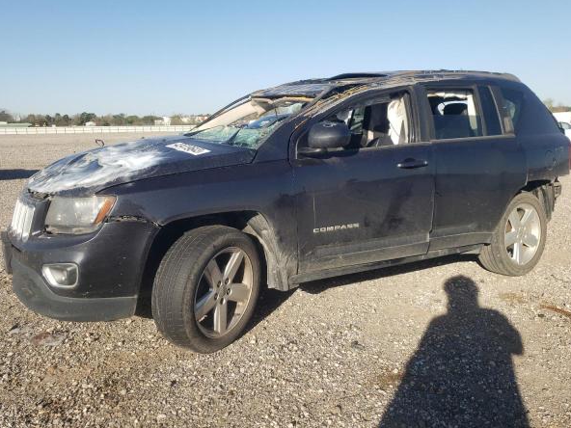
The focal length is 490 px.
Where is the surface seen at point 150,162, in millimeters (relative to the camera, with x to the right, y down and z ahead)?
(-857, -329, 3119)

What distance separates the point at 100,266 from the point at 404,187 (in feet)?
7.42

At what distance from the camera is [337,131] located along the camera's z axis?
3425 mm

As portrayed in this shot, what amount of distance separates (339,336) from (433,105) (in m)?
2.19

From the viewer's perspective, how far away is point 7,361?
3.13 meters

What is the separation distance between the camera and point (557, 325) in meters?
3.69

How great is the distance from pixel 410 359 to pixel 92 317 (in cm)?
202

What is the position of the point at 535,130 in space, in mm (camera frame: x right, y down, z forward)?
(2428, -809, 4713)

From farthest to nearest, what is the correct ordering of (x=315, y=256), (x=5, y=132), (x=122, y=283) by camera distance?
(x=5, y=132), (x=315, y=256), (x=122, y=283)

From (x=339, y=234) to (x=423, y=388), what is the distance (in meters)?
1.21

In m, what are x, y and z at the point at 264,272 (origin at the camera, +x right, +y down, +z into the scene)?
(-0.16, 0.45, 3.76)

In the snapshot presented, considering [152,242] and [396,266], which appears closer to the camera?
[152,242]

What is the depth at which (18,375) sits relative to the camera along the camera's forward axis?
9.74ft

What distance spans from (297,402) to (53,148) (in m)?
25.6

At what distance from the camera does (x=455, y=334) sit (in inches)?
138

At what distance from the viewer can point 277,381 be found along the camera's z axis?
2.93 m

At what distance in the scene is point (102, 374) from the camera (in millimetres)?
3009

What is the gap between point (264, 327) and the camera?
366 centimetres

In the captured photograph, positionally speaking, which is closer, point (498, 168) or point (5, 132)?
point (498, 168)

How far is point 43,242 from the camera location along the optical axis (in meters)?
2.92

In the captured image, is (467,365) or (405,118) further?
(405,118)

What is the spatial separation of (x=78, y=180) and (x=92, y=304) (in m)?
0.76

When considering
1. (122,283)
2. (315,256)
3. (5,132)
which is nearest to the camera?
(122,283)
